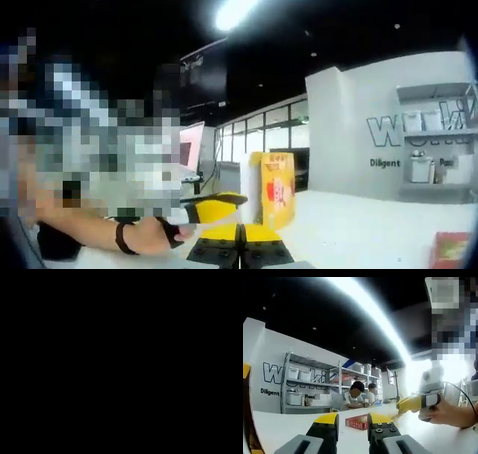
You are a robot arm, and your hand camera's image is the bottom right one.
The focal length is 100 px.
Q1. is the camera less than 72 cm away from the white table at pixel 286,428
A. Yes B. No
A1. A

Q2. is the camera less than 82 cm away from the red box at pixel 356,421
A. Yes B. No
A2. A

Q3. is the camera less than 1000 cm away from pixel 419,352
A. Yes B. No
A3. A

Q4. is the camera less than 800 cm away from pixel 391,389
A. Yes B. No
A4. A

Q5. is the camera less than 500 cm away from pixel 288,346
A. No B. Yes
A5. B

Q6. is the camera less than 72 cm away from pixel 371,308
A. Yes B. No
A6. B

